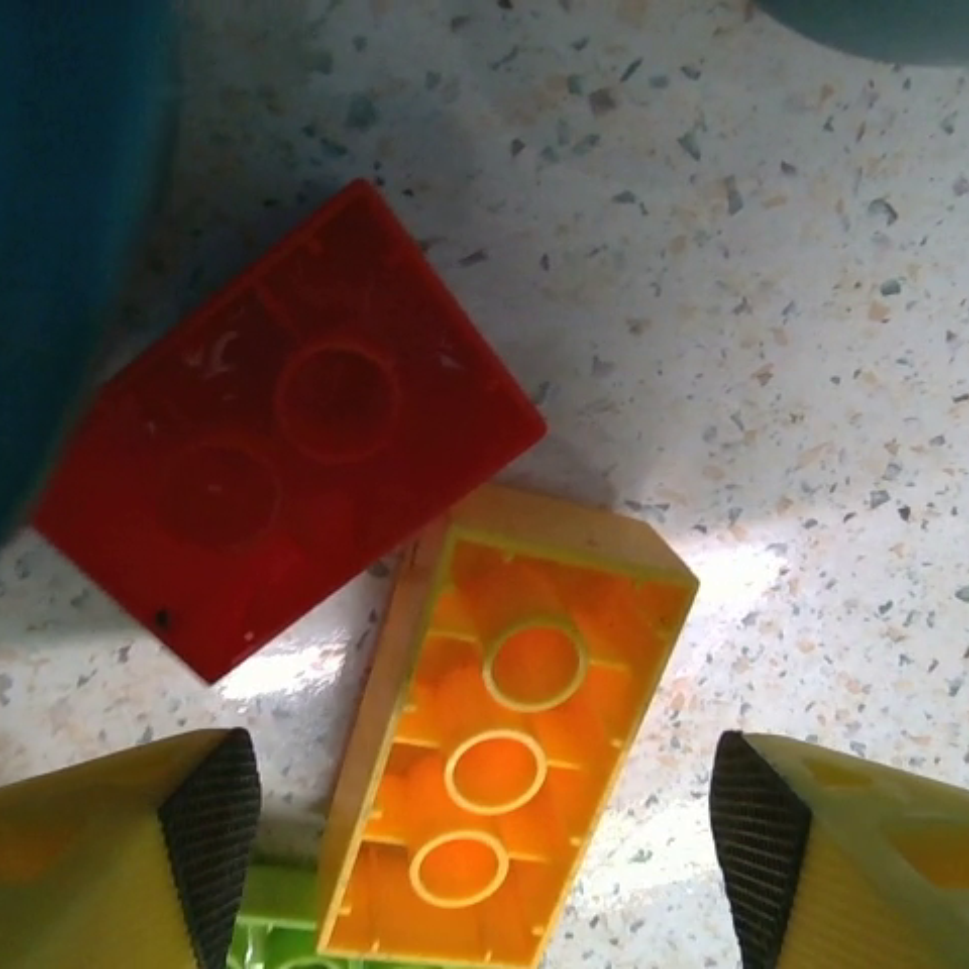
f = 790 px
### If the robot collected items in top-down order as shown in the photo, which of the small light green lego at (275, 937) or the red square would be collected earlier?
the red square

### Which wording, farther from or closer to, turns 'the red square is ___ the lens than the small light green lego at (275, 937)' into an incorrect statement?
farther from

